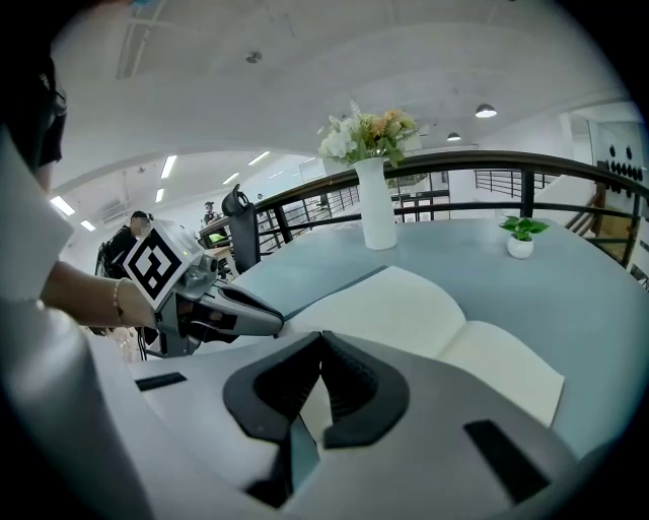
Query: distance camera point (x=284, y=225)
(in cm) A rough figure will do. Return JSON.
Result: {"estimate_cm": 105}
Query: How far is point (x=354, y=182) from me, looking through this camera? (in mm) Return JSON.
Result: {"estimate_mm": 694}
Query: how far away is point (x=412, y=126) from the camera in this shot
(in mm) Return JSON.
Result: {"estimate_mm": 254}
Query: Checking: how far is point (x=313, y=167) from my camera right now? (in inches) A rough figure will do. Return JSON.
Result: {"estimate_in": 198}
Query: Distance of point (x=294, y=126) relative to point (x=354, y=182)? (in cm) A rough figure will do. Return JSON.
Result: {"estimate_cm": 364}
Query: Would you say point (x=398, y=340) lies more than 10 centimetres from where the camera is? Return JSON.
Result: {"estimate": true}
